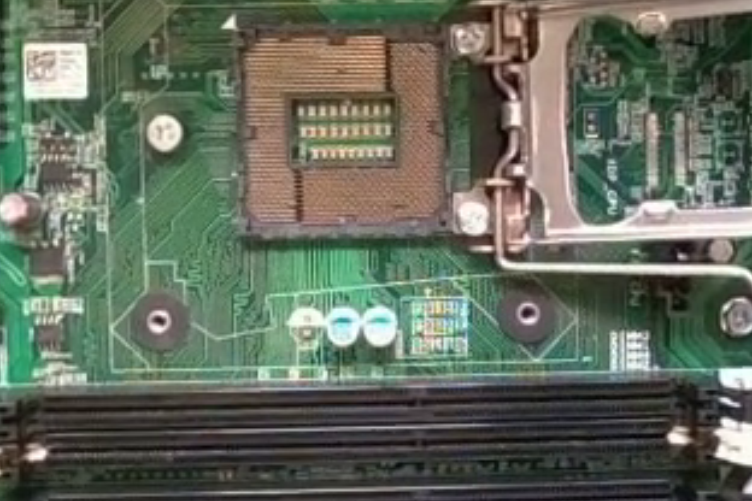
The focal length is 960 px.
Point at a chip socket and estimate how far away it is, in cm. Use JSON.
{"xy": [343, 138], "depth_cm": 19.2}
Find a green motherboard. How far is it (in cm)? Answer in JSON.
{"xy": [167, 234], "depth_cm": 19.4}
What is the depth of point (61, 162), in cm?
19.3
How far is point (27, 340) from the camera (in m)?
0.194
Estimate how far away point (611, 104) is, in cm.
19.3
